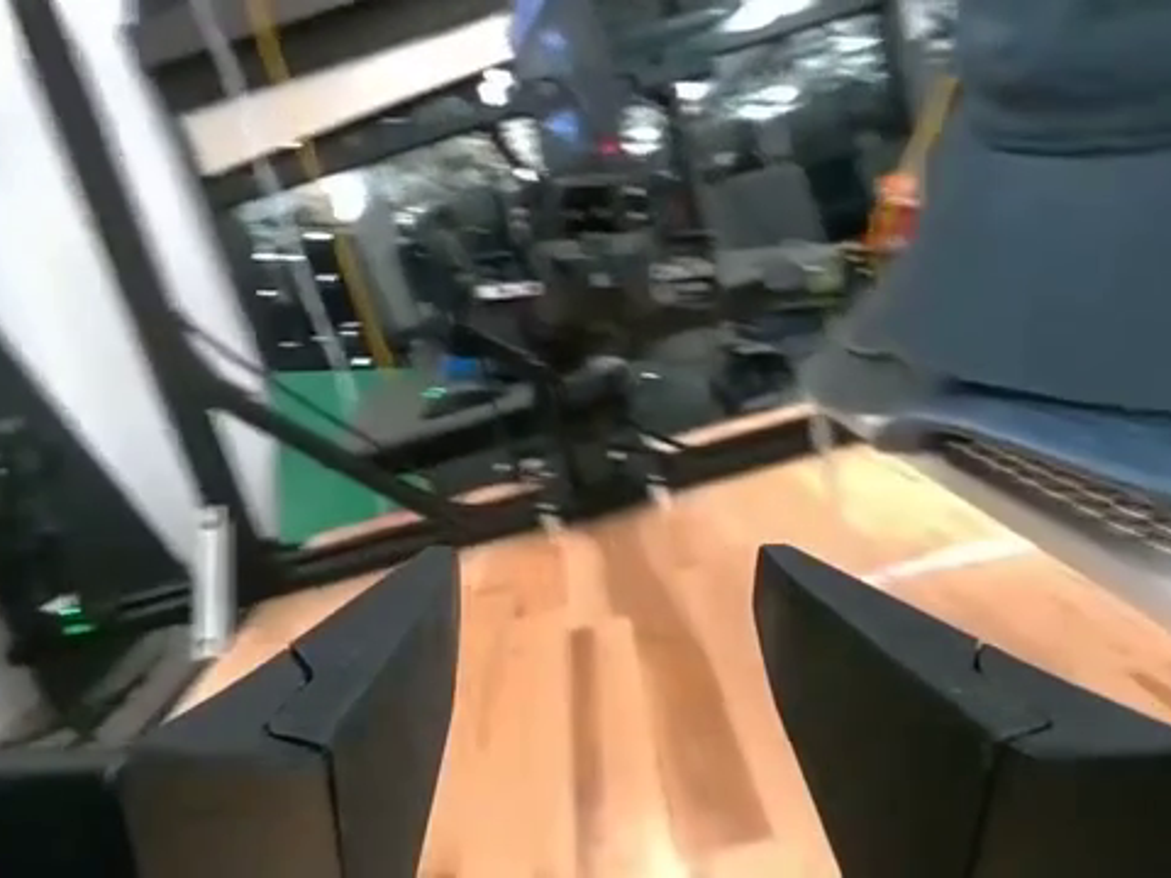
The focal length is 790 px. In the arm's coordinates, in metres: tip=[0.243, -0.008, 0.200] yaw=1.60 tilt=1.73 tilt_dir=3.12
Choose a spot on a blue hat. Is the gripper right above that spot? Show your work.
Blue hat: pixel (1140, 220)
Where the gripper would land: below the image
Offset right in the image ≈ 0.168 m
Offset up in the image ≈ 0.125 m
Image right, in the arm's axes = (cos(yaw), sin(yaw)) = (cos(1.60), sin(1.60)) = (-0.029, 1.000)
Image up, in the arm's axes = (-sin(yaw), cos(yaw)) = (-1.000, -0.029)
Move = offset right × image right + offset up × image up = 0.168 × (-0.029, 1.000) + 0.125 × (-1.000, -0.029) = (-0.130, 0.164) m
Target = tip + move = (0.243, -0.008) + (-0.130, 0.164) = (0.113, 0.156) m
Distance to move = √((-0.130)² + 0.164²) = 0.209 m
Lined up (within 0.02 m)? 0.209 ≥ 0.02, so no
